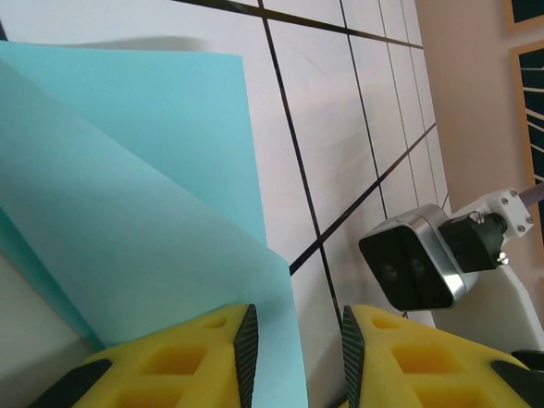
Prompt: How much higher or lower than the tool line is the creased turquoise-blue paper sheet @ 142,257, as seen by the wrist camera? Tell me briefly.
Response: 2.5 centimetres up in the wrist view.

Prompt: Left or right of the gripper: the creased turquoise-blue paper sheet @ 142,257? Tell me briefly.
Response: From what I can see, left.

